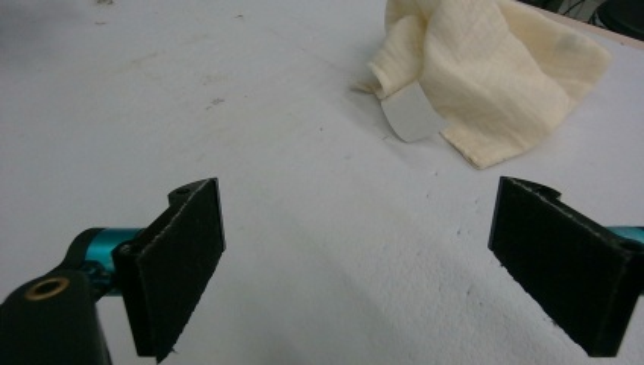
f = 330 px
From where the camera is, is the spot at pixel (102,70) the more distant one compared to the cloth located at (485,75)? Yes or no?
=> yes
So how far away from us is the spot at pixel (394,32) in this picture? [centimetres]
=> The spot at pixel (394,32) sits 23.4 centimetres from the camera.
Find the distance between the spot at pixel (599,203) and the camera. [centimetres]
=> From the viewpoint of this photo, the spot at pixel (599,203) is 19.1 centimetres away.
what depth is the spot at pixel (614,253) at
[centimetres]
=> The spot at pixel (614,253) is at a depth of 6.2 centimetres.
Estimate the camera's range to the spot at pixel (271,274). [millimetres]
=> The spot at pixel (271,274) is at a depth of 160 millimetres.
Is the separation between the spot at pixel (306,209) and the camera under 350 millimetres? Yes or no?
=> yes
